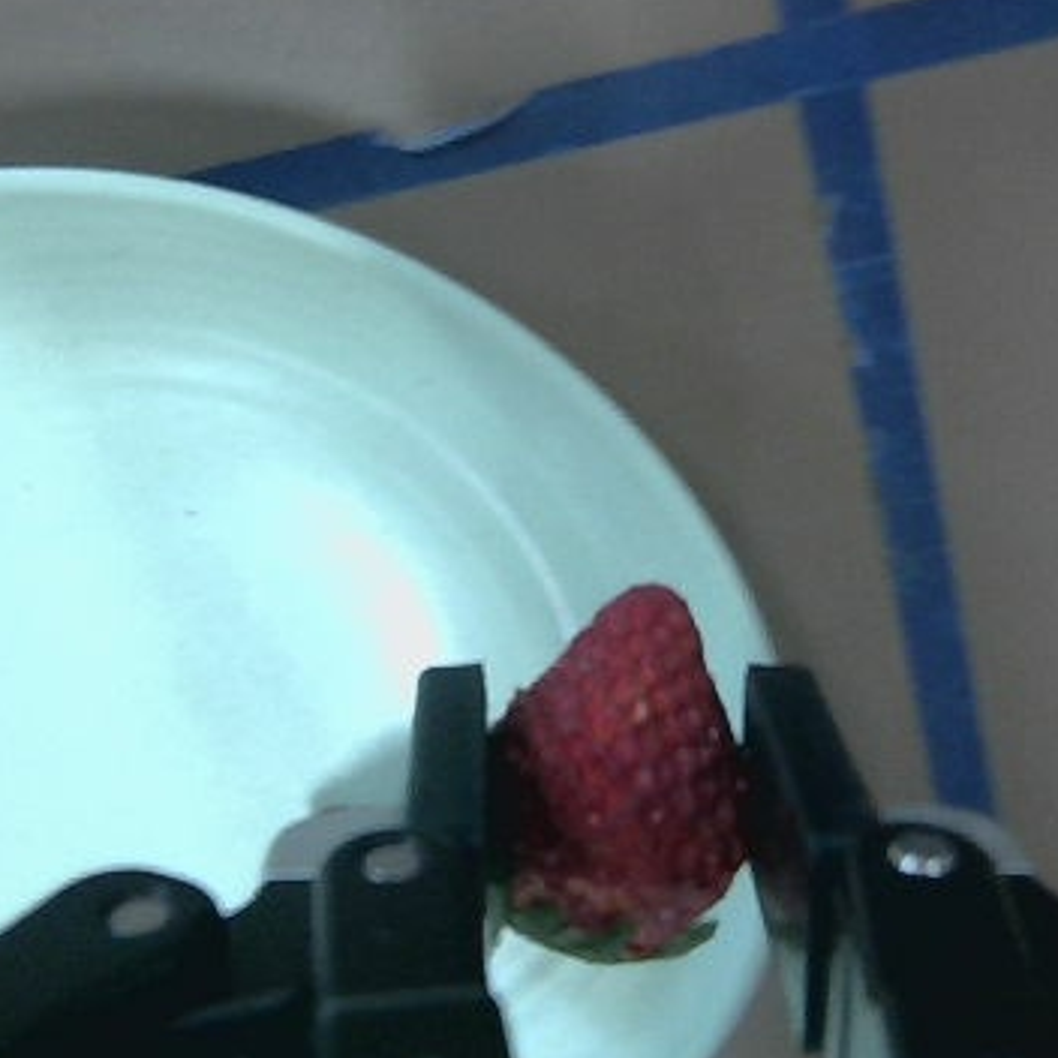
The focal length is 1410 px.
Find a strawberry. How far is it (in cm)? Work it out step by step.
Pixel: (611, 758)
Edges: (605, 608), (629, 956)
Span in pixels = √((629 - 605)² + (956 - 608)²) = 349 px
Real span ≈ 3.8 cm
Depth = focal length · real span / span in pixels = 1410 · 3.8 / 349 = 15.4 cm
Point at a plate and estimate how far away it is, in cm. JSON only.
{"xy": [19, 533], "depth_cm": 22.3}
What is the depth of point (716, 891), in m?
0.152
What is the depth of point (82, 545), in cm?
22.3
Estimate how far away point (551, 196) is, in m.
0.203
